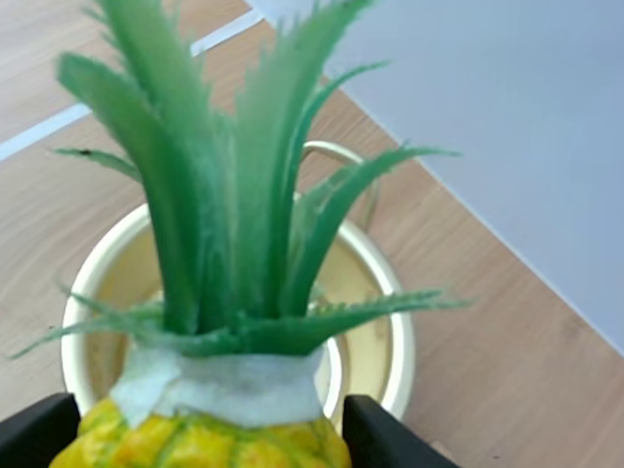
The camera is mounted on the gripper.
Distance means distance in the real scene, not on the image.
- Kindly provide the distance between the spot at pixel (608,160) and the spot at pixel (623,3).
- 7.9 cm.
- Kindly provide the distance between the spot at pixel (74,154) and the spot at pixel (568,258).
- 33.2 cm.
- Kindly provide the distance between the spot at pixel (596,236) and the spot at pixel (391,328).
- 15.3 cm.
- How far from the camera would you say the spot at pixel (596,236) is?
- 32.6 cm.
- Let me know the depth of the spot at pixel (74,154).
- 35.1 cm.
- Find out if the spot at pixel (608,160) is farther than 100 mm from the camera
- Yes.
